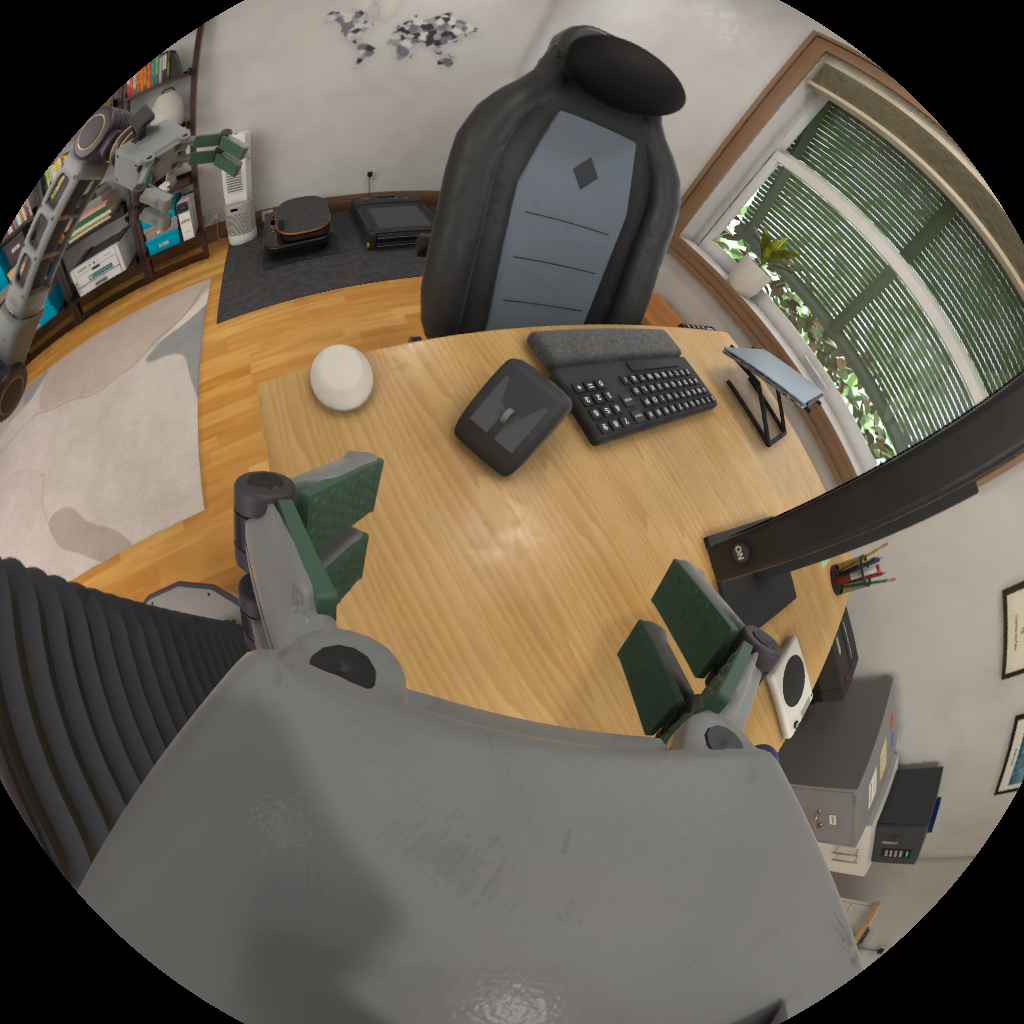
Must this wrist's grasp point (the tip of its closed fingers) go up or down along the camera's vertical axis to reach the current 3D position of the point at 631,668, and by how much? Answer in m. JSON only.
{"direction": "down", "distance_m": 0.041}

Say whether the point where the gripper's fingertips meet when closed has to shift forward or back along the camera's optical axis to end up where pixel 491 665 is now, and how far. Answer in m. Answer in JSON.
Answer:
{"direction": "forward", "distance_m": 0.186}

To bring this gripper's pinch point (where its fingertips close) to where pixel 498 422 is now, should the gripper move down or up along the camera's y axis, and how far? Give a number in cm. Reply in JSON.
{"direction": "up", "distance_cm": 11.5}

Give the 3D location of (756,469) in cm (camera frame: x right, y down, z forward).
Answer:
(50.6, -8.8, 59.5)

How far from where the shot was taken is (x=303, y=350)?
1173 millimetres

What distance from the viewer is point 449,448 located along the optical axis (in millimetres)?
382

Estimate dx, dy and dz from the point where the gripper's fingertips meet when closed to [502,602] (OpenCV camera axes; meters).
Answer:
(-0.010, 0.069, 0.213)

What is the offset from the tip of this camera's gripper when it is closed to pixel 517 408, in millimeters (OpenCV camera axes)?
(5, -129, 222)

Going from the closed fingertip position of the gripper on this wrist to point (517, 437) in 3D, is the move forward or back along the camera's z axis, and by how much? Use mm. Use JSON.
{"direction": "forward", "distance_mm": 227}

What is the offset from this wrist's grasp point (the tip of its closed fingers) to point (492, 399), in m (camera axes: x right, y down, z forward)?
(-0.021, -0.140, 0.224)

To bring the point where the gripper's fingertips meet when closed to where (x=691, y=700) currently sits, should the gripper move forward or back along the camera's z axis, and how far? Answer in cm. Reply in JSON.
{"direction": "back", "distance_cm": 3.7}

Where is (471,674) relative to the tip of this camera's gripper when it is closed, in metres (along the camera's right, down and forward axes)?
(-0.039, 0.132, 0.177)

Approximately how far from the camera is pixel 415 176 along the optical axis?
64.80 inches

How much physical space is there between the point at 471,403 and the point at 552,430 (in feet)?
0.31

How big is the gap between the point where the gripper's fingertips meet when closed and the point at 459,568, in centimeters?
22.0

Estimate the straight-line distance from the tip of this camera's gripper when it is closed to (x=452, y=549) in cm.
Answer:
22.4

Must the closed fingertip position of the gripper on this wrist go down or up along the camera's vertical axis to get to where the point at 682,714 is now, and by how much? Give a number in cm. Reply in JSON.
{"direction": "down", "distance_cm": 4.3}

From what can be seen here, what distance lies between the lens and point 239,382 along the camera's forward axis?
103.2 cm

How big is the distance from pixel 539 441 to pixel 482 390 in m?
0.08

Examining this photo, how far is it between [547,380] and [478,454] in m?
0.11
